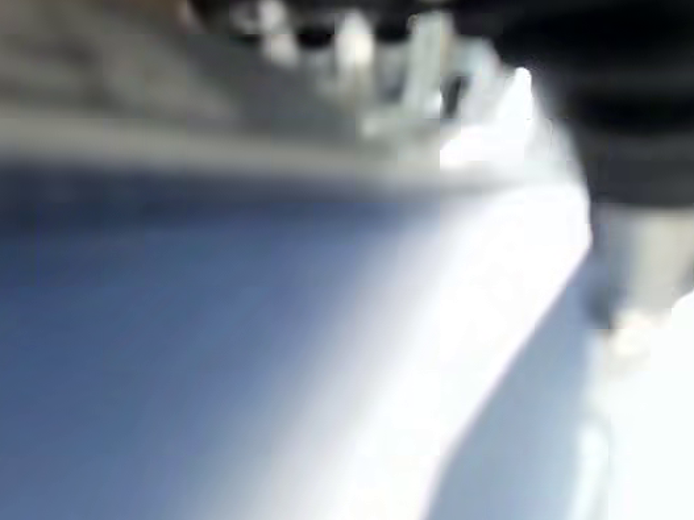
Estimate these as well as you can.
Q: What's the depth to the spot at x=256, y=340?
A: It's 16 cm away.
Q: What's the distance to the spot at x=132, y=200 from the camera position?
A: Approximately 15 cm.
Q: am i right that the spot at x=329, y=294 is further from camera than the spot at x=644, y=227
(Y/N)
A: N
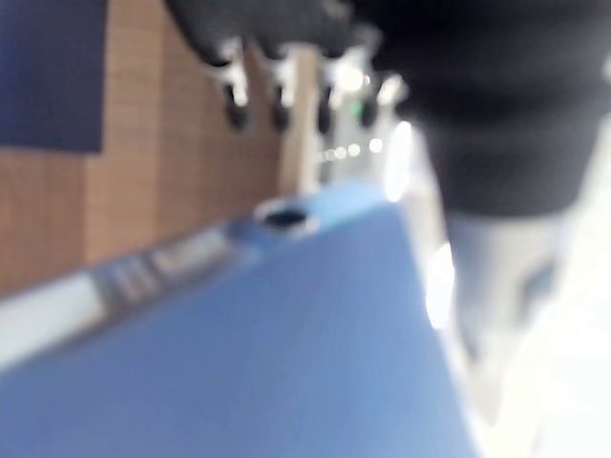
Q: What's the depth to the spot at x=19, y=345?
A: It's 9 cm away.
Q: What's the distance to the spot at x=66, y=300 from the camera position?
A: Approximately 11 cm.
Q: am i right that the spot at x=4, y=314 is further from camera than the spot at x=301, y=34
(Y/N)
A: N
